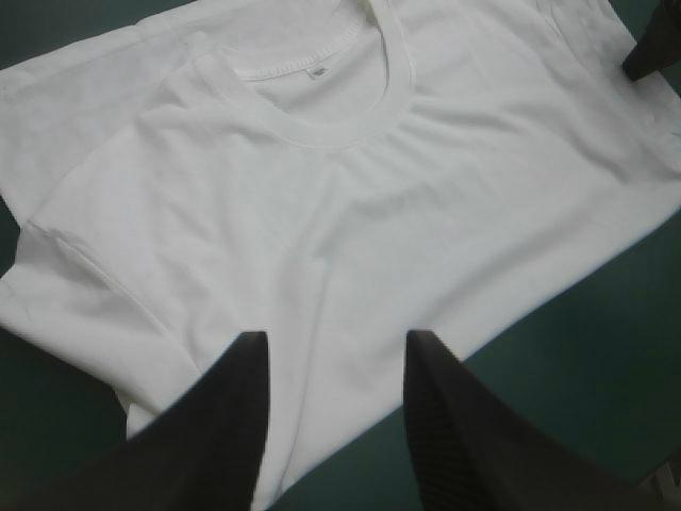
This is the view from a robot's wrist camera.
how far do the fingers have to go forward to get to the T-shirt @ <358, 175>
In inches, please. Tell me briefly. Roughly 12.1 inches.
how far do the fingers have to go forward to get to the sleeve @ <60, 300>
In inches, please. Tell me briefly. Roughly 7.9 inches.
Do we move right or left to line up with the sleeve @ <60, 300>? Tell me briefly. Left, that's it.
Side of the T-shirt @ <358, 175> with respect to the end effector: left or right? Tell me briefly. Right, I think.
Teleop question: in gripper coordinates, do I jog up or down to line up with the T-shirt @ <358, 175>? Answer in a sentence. Go down.
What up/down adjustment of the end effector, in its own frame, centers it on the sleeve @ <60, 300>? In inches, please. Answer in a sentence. It's 3.6 inches down in the gripper's frame.
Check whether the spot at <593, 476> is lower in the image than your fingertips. Yes.
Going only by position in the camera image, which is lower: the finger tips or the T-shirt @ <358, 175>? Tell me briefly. In the camera image, the finger tips appear lower than the T-shirt @ <358, 175>.
